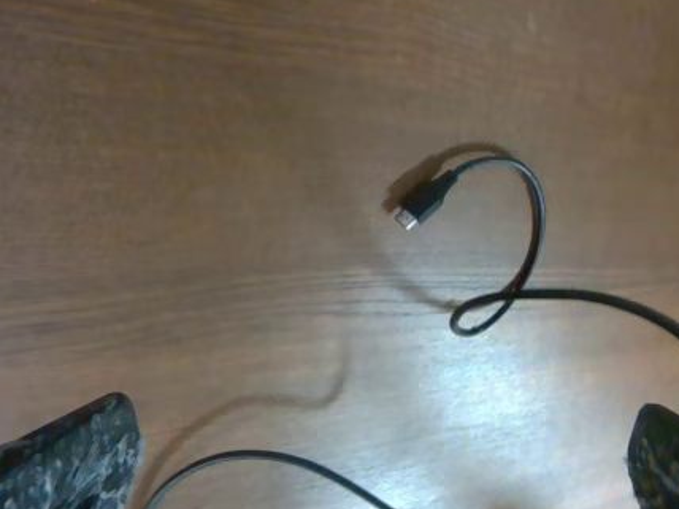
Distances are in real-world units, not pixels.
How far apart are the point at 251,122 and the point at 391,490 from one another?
312 millimetres

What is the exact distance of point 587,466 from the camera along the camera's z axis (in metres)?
0.52

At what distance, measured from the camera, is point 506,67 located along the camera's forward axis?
0.35 meters

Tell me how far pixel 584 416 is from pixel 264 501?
12.43 inches

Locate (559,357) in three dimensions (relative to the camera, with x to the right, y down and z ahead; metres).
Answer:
(0.201, 0.095, 0.455)

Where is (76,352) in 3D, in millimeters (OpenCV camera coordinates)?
(-150, 57, 314)

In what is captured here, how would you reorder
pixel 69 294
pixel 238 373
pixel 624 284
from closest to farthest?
pixel 69 294, pixel 238 373, pixel 624 284

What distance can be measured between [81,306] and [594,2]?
406mm

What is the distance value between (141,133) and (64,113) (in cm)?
3.7

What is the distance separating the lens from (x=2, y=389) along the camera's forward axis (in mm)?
306

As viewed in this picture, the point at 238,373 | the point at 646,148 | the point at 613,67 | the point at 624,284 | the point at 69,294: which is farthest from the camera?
the point at 624,284

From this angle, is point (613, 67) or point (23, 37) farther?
point (613, 67)

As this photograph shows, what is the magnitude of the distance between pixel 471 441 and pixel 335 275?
211 millimetres

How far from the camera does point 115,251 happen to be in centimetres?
30.5

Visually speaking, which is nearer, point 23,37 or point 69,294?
point 23,37

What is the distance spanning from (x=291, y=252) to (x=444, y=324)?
0.457 ft

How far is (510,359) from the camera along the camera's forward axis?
1.420 feet

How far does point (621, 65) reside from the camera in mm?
389

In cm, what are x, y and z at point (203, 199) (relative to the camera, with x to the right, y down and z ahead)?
(-7.9, -3.3, 31.3)

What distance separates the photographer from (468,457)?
0.45 meters

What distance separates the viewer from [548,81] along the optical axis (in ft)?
1.21

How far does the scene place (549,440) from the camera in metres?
0.48

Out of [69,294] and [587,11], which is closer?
[69,294]
